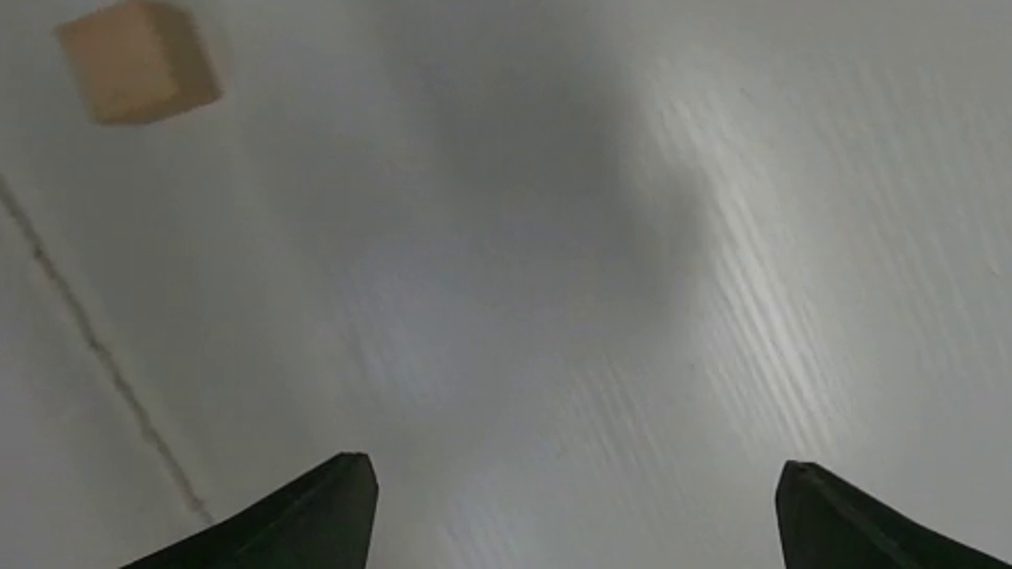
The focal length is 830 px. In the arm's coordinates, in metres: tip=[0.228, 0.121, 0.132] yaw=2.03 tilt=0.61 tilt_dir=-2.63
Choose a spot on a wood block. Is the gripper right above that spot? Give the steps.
Wood block: pixel (139, 57)
Spot straight below the gripper: (585, 325)
Error right in the picture ≈ -0.135 m
Error up in the picture ≈ 0.089 m
Picture right, in the arm's axes = (cos(yaw), sin(yaw)) = (cos(2.03), sin(2.03)) = (-0.443, 0.896)
Picture up, in the arm's axes = (-sin(yaw), cos(yaw)) = (-0.896, -0.443)
Move = error right × picture right + error up × picture up = -0.135 × (-0.443, 0.896) + 0.089 × (-0.896, -0.443) = (-0.020, -0.160) m
Goal = tip + move = (0.228, 0.121) + (-0.020, -0.160) = (0.208, -0.039) m
Length of the move = √((-0.020)² + (-0.160)²) = 0.161 m
Lined up (within 0.02 m)? 0.161 ≥ 0.02, so no
